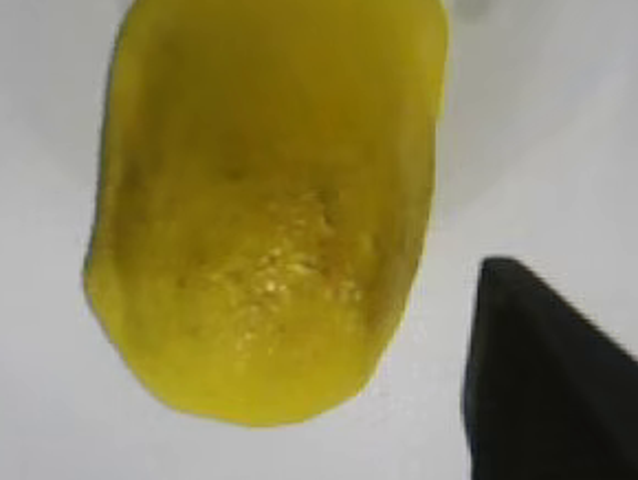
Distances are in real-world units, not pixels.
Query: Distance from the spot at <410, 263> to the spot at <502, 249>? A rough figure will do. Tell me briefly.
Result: About 4 cm apart.
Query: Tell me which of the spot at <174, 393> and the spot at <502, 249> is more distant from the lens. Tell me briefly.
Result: The more distant is the spot at <502, 249>.
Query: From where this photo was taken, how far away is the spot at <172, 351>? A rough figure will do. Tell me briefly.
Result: About 14 cm from the camera.
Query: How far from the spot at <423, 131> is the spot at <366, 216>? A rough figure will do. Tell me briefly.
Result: About 2 cm, straight-line.
